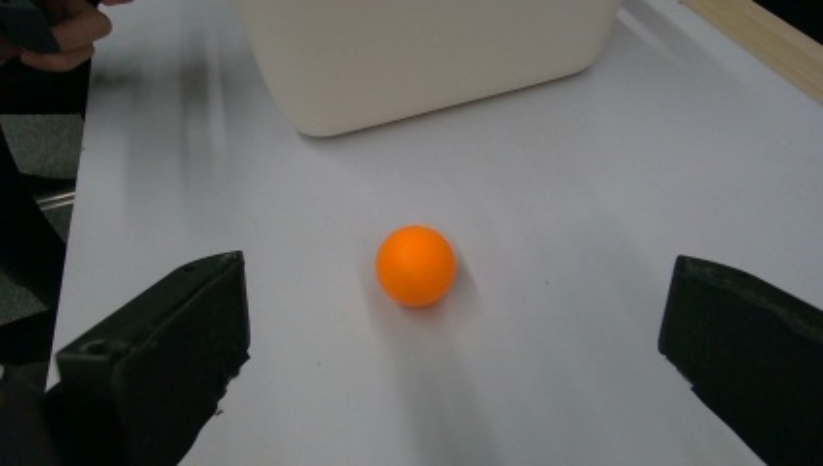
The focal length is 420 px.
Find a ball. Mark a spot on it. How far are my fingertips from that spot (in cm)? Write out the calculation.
Where the fingertips would meet: pixel (444, 257), depth ≈ 11.2 cm
Ball: pixel (416, 265), depth ≈ 19.6 cm
Ahead = object depth - fingertip depth = 19.6 - 11.2 = 8.4 cm
Right of the fingertips ≈ -0.6 cm
Down from the fingertips ≈ 0.8 cm
Straight-line distance = √(ahead² + right² + down²) = √(8.4² + (-0.6)² + 0.8²) = 8.5 cm
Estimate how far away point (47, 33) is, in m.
0.192
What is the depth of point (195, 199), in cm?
27.3
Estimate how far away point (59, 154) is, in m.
1.194
